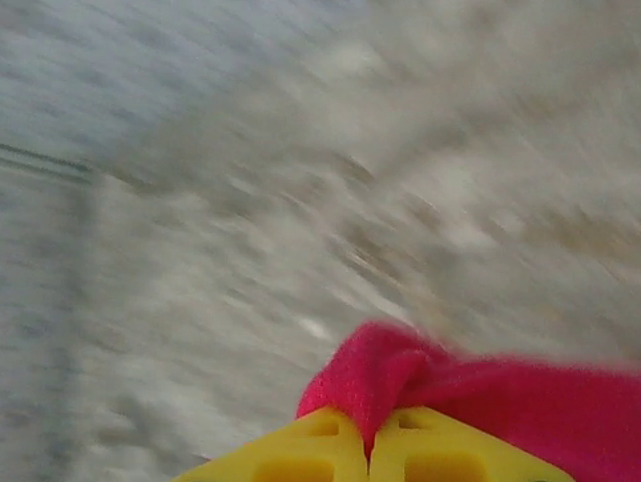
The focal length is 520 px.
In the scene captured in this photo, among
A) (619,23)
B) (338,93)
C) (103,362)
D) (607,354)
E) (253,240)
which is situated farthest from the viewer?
(103,362)

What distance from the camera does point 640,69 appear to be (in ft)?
0.974

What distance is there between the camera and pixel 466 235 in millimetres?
359

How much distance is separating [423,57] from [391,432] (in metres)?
0.385

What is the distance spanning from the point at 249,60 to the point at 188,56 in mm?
63

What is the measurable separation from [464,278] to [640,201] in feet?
0.394

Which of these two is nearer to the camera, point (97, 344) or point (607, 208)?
point (607, 208)

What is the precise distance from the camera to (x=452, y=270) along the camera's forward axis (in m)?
0.362

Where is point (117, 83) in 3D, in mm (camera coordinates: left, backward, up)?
(230, -605, 180)

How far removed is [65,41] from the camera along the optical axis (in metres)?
0.529

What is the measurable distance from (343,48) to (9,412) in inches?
25.34

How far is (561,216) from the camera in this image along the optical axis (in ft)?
1.036

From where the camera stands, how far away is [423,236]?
383mm

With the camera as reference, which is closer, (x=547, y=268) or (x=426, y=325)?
(x=547, y=268)

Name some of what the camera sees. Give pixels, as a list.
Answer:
- shirt [600, 436]

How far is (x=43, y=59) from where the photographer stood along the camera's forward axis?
56.2 centimetres

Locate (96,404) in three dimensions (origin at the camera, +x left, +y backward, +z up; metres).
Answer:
(0.274, -0.662, -0.200)

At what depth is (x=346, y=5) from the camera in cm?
46.7
